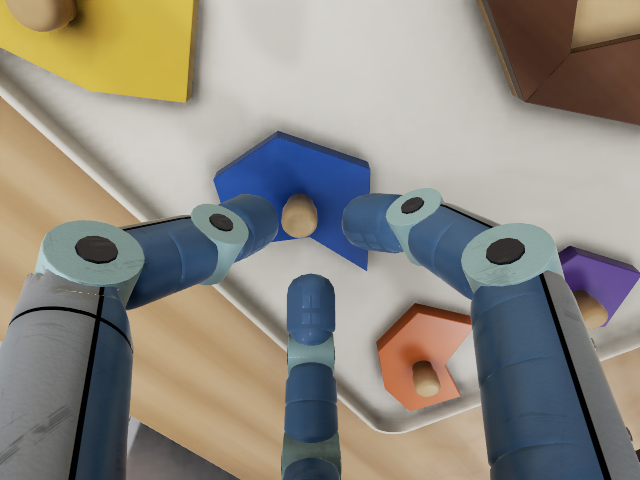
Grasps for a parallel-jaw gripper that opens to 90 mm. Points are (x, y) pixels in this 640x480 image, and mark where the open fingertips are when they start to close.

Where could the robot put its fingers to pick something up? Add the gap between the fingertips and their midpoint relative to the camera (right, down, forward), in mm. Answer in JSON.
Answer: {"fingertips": [[257, 203], [340, 211]], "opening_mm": 36, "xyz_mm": [-9, -14, 169]}

